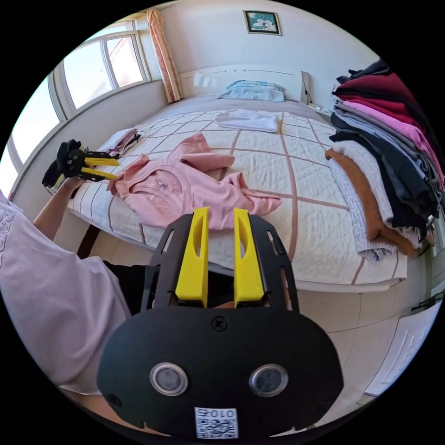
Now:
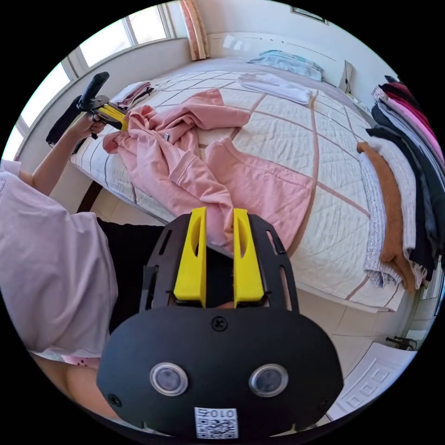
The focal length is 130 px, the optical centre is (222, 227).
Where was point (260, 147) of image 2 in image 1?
[246, 180]
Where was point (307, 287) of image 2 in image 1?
[310, 284]
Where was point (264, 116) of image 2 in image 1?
[243, 152]
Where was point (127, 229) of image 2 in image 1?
[135, 270]
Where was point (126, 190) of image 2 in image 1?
[134, 232]
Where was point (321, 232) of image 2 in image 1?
[310, 234]
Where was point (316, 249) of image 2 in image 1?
[311, 249]
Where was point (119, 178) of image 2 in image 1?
[126, 222]
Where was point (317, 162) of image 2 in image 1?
[294, 181]
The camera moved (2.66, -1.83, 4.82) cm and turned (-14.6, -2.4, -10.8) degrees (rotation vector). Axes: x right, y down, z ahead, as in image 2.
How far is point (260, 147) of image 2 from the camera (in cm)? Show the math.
Match in image 1: (246, 180)
Lens distortion: too large to triangulate
Estimated depth ≈ 25.1 cm
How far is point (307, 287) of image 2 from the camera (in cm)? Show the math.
Match in image 1: (310, 284)
Lens distortion: too large to triangulate
Estimated depth ≈ 23.4 cm
